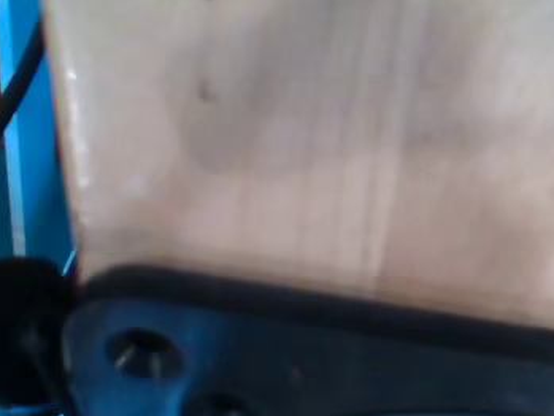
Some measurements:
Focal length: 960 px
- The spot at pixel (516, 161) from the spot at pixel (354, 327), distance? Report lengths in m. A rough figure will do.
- Around 0.03 m, point to point.
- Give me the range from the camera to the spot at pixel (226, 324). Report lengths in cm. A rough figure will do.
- 14 cm from the camera.
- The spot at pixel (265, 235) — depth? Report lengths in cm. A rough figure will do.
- It's about 13 cm away.
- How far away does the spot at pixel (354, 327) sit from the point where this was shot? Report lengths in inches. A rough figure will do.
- Somewhere near 5 in.
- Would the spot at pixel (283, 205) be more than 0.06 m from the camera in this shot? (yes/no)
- yes
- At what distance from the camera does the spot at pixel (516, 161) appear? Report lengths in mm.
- It's 117 mm away.
